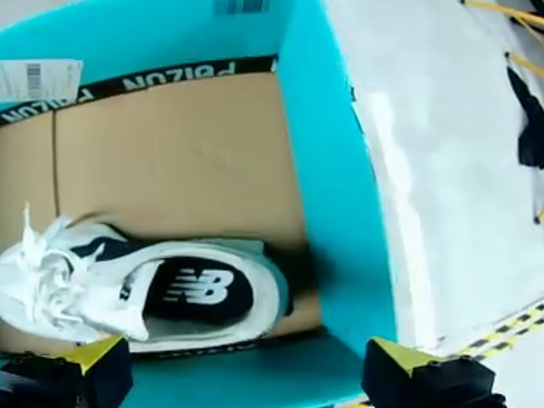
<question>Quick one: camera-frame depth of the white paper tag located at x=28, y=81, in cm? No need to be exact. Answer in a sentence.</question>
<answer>The camera sees the white paper tag located at x=28, y=81 at a depth of 23 centimeters.</answer>
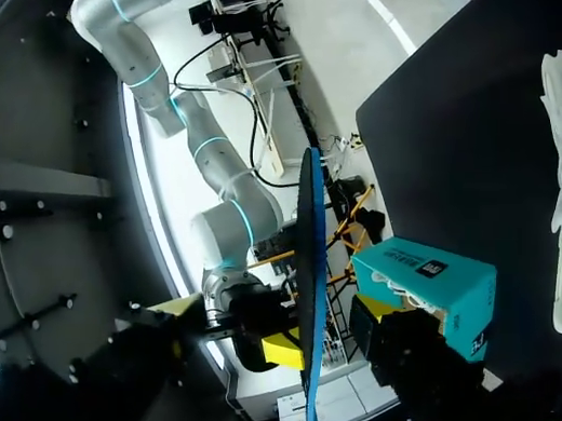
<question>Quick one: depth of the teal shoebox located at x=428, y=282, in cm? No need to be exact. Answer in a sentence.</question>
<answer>The camera sees the teal shoebox located at x=428, y=282 at a depth of 34 centimeters.</answer>
